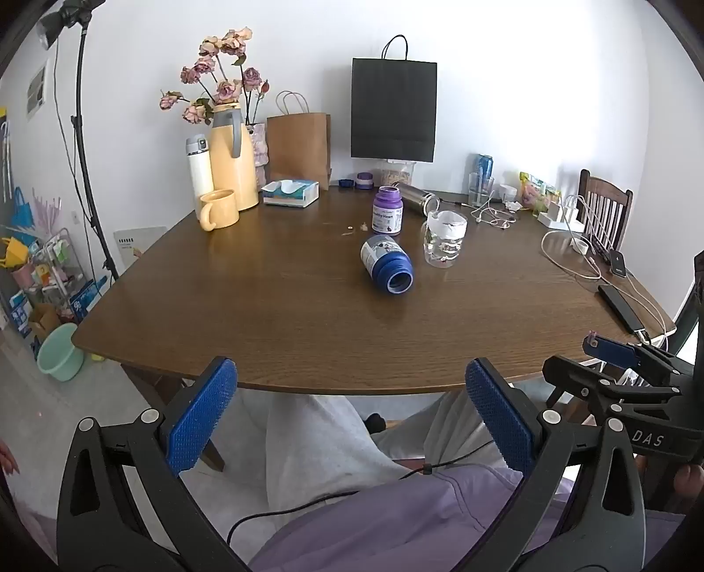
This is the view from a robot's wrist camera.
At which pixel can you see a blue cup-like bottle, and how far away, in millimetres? 387,268, 373 mm
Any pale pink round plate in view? no
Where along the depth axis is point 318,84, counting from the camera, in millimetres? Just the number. 705
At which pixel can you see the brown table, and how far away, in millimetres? 286,317, 349 mm
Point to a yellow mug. 218,209
